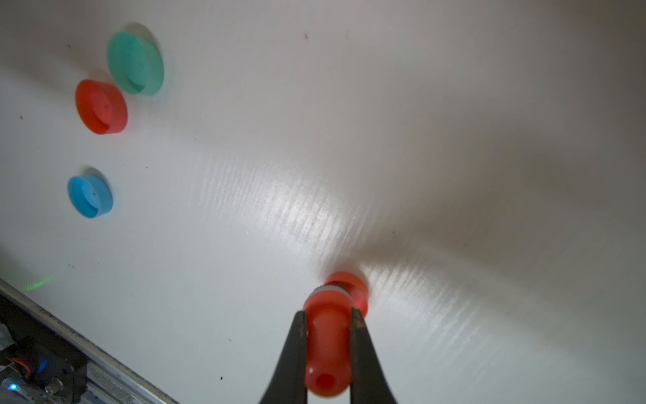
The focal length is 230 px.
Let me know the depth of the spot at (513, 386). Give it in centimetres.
11.4 centimetres
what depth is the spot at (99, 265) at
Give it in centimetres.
16.2 centimetres
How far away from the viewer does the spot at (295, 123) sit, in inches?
4.1 inches
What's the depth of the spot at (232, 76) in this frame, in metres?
0.105 metres
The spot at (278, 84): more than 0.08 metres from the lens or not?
yep
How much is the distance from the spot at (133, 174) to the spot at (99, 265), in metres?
0.081 metres
